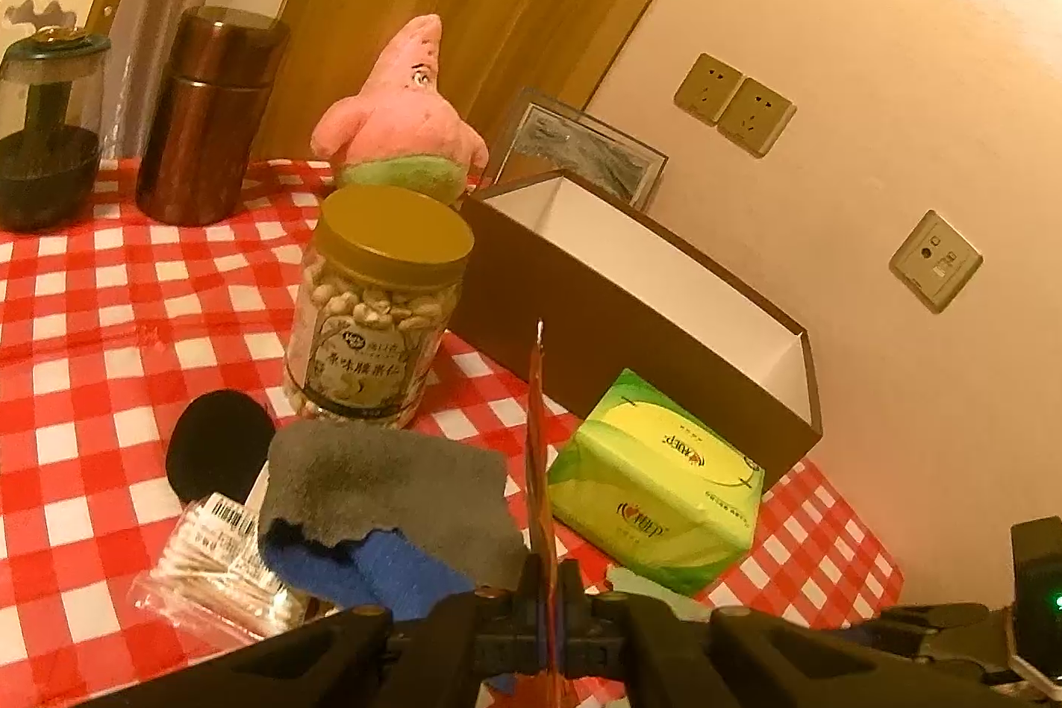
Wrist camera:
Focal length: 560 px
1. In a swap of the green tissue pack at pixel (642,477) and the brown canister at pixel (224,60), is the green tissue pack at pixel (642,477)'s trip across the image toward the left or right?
Left.
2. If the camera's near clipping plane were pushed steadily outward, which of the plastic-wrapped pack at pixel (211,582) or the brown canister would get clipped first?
The plastic-wrapped pack.
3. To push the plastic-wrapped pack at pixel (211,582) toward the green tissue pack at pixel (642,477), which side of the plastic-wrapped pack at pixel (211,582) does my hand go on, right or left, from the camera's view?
Left.
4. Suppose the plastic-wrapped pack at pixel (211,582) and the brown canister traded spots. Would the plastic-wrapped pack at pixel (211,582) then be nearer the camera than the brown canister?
No.
